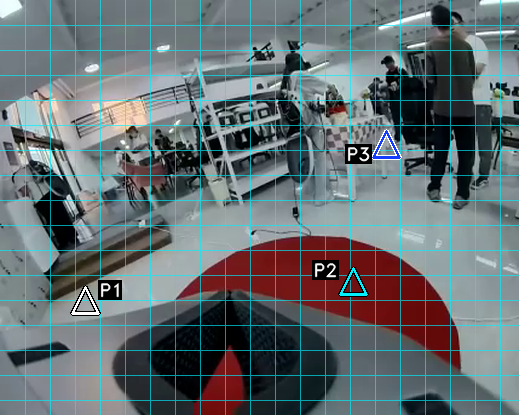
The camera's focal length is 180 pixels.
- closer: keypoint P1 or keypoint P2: keypoint P2
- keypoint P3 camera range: 1.87 metres
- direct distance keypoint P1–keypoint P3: 3.67 metres
